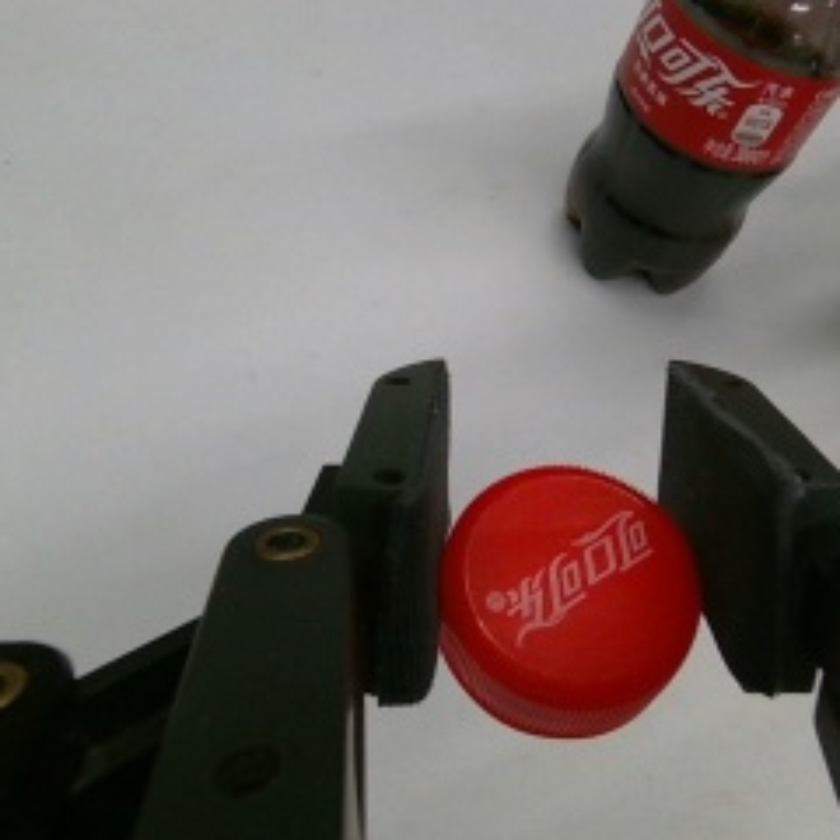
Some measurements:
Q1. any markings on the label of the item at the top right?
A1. Yes, the red label has large white stylized Chinese lettering on it.

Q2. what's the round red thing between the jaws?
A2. A plastic bottle cap.

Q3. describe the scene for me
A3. A black two-finger gripper has a red bottle cap between its fingers, over a plain whitish surface. A bottle of dark cola with a red label stands at the upper right, partly cut off by the frame.

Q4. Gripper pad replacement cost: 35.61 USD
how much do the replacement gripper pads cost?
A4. The replacement gripper pads cost 35.61 USD.

Q5. Does the red cap seen at (x=568, y=596) measure wider than 10 millimeters across?
A5. Yep.

